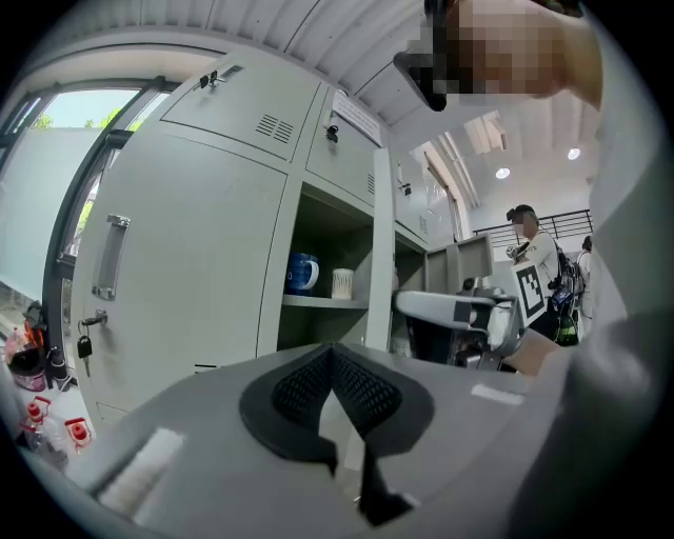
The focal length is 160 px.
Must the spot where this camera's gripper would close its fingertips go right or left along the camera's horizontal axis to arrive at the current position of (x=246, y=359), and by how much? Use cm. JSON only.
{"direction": "left", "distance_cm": 13.7}

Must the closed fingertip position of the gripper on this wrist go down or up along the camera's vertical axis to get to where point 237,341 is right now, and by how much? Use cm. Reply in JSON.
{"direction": "down", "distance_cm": 5.1}

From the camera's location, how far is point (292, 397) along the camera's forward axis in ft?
0.21

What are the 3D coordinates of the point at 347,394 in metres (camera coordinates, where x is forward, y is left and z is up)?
(0.084, -0.007, -0.079)

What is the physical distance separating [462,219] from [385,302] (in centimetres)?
592.9

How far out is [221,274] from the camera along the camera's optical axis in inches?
7.64

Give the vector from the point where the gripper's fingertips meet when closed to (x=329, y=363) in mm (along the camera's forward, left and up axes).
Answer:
(-12, 12, -12)

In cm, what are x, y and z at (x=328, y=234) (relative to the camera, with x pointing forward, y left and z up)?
(53.4, 2.6, 11.5)

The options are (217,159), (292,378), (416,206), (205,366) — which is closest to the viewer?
(292,378)

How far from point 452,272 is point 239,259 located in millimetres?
576

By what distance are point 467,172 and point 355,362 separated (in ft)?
19.33

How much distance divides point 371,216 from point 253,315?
0.34 m

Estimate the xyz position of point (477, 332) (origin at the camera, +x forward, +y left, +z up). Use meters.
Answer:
(0.129, -0.151, -0.069)

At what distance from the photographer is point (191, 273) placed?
17.0 centimetres

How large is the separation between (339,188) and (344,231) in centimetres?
17.8

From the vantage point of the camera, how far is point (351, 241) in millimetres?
525

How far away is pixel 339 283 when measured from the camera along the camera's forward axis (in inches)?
15.73

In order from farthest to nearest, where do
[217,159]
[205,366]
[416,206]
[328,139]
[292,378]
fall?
[416,206]
[328,139]
[217,159]
[205,366]
[292,378]

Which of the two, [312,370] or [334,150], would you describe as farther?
[334,150]

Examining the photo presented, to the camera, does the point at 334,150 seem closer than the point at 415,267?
Yes

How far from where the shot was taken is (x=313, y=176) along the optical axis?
289 millimetres

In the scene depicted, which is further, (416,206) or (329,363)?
(416,206)

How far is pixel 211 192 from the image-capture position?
192 millimetres

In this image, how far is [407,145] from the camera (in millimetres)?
1287

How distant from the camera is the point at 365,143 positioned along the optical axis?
0.41 m

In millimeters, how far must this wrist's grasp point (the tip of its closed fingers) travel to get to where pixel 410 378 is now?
55

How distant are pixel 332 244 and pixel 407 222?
28.4 centimetres
